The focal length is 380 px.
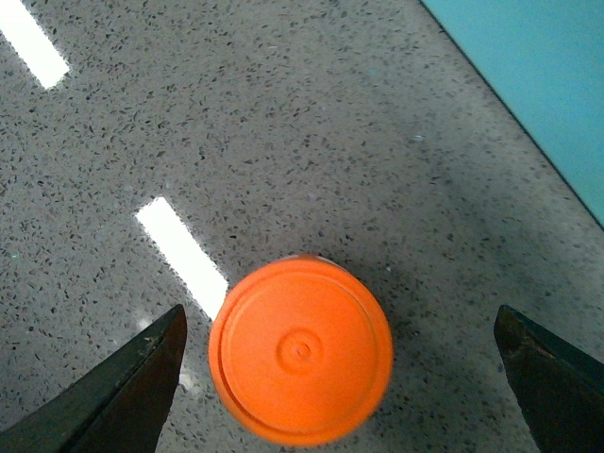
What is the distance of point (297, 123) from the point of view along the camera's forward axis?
175 millimetres

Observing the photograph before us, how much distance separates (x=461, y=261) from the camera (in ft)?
0.557

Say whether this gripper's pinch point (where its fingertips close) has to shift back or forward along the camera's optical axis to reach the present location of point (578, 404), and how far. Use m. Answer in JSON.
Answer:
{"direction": "back", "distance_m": 0.027}

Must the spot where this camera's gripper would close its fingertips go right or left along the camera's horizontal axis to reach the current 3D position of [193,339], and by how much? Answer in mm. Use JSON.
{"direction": "left", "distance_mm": 56}

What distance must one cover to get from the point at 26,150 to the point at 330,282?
0.168 meters

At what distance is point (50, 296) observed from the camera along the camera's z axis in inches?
6.66

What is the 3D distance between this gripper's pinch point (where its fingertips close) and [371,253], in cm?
7.5

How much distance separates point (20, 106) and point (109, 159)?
0.168ft

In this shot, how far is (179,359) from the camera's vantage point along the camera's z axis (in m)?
0.092

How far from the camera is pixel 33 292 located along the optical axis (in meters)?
0.169

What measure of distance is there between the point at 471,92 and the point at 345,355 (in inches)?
5.71

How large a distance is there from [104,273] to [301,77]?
0.421 ft

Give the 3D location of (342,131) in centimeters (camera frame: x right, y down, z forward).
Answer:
(1.8, -4.6, 17.5)

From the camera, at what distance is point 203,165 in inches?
6.83

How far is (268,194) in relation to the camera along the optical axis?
173 mm

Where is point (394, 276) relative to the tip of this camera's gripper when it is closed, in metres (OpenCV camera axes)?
(0.034, -0.002, 0.069)

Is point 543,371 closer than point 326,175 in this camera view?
Yes

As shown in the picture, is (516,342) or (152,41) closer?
(516,342)

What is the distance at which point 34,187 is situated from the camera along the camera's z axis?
0.173 m

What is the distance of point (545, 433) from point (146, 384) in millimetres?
87

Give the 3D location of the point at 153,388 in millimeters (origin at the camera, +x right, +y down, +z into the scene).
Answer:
(-32, 34, 80)

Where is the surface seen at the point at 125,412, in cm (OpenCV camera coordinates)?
(-3.4, 3.4, 7.0)

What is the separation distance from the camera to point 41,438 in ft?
0.188

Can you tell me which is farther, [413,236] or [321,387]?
[413,236]

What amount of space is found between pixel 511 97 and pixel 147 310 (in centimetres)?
18.6
